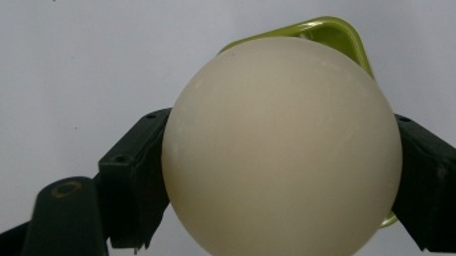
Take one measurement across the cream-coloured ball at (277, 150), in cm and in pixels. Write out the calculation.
Physical span ~ 6.0 cm
Opposite edges: (164, 150), (400, 150)
Span in pixels = 400 - 164 = 236 px
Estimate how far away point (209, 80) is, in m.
0.073
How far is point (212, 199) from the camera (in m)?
0.068
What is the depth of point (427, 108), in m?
0.202
